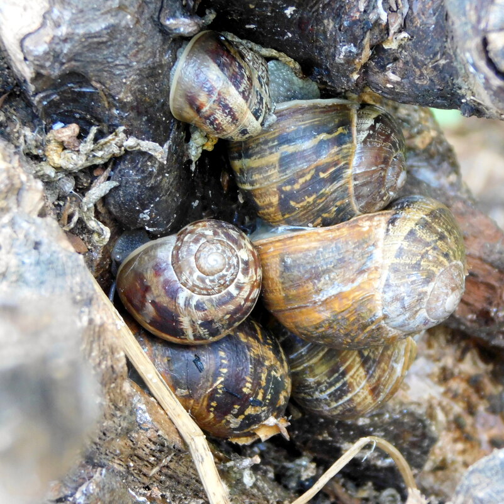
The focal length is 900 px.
Operator: Length of the snail shell seen at 366,275 (longest side)? Answer in a sentence.
Robot: Taking its longest dimension, the snail shell seen at 366,275 measures about 3.4 centimetres.
Operator: What's the distance to the cluster of snails from the camera position? Answer in a sentence.
Robot: From where the picture was taken, the cluster of snails is about 15.1 centimetres away.
Operator: The cluster of snails less wide than 10 centimetres?
Robot: yes
Operator: In this picture, how far from the camera is the snail shell seen at 366,275? Answer in a sentence.
Robot: By my estimate, the snail shell seen at 366,275 is 14.9 centimetres from the camera.
